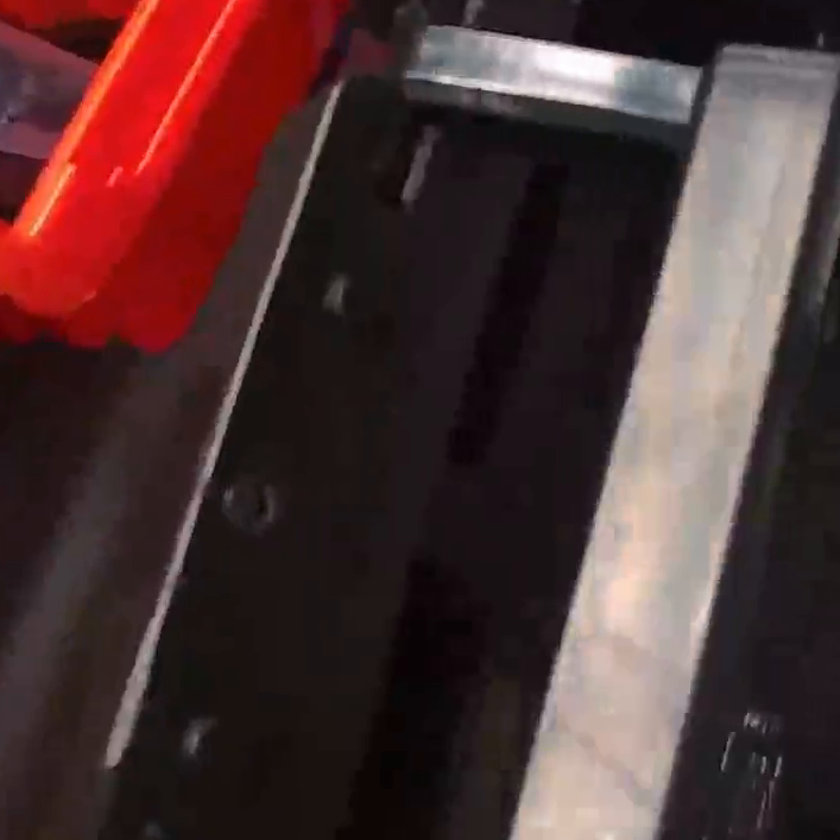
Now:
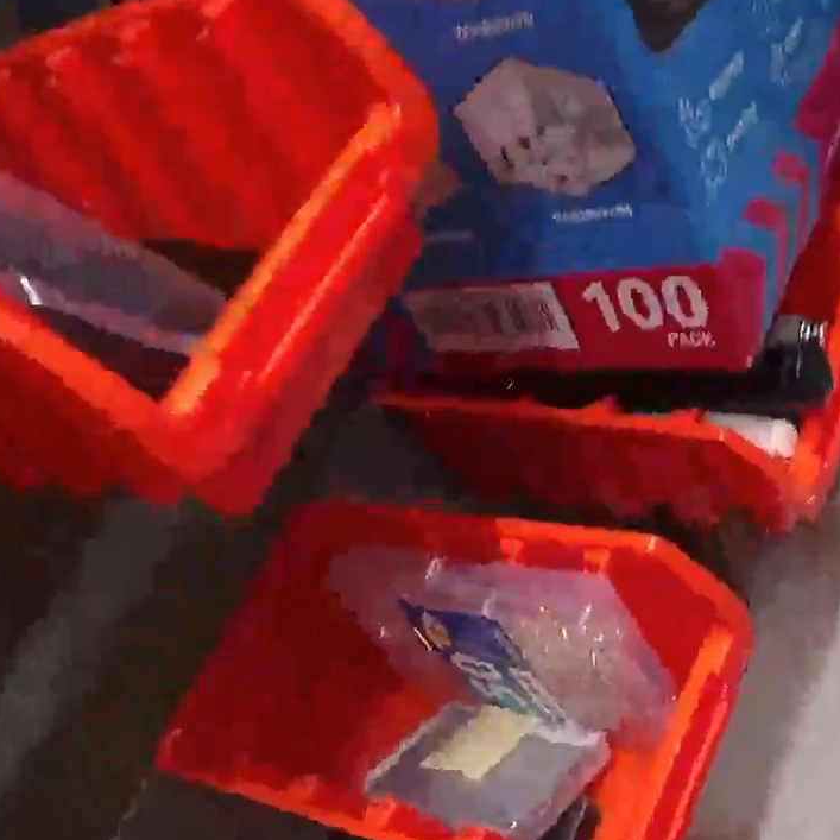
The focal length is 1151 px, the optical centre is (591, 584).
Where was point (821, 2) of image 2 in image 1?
out of view
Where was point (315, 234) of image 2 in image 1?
out of view
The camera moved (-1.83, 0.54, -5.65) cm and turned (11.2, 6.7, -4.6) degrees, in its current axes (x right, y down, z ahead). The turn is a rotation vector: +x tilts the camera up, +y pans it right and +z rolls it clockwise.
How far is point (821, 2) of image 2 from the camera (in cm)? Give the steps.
Same point in image 1: out of view, so can't triangulate
Depth ~ 33.5 cm
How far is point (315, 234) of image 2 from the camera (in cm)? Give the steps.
Same point in image 1: out of view, so can't triangulate
Depth ~ 23.1 cm
